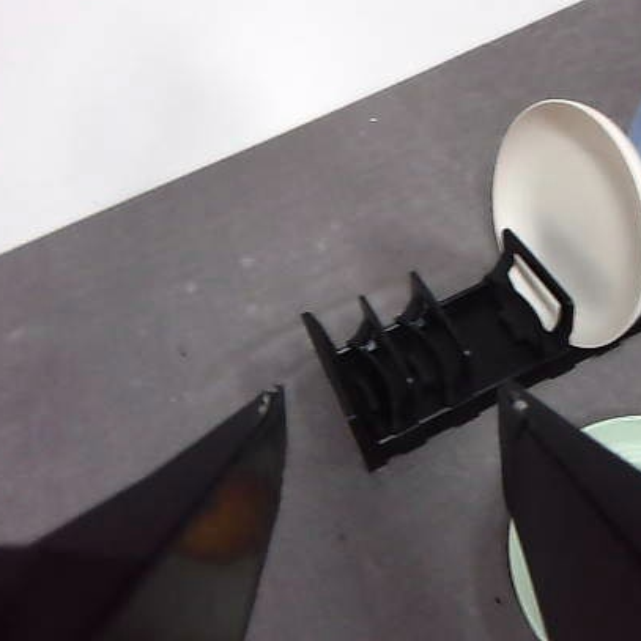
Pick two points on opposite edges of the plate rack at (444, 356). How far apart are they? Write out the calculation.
Physical span ≈ 13.0 cm
Edge pixels: (507, 231), (574, 366)
Span in pixels = √((574 − 507)² + (366 − 231)²) = 151 px
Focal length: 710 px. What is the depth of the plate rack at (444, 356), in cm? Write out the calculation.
Distance from the camera = focal length × physical span / span in pixels = 710 × 13.0 / 151 = 61.1 cm
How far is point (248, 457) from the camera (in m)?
0.104
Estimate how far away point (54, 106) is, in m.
0.788
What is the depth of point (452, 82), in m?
0.924
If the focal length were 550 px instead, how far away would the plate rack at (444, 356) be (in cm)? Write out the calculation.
Distance from the camera = focal length × physical span / span in pixels = 550 × 13.0 / 151 = 47.4 cm
